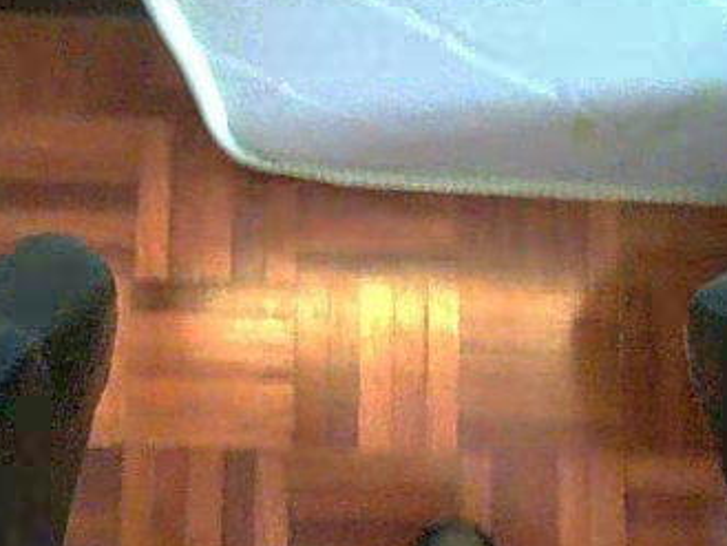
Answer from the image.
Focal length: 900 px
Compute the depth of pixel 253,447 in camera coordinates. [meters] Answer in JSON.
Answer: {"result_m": 0.649}
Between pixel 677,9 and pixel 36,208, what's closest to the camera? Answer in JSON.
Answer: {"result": "pixel 677,9"}
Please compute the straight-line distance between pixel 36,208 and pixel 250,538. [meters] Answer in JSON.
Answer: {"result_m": 0.292}
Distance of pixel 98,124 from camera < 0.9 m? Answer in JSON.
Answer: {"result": true}
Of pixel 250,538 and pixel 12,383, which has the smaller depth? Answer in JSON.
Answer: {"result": "pixel 12,383"}
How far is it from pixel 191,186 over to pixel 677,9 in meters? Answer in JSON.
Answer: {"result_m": 0.399}
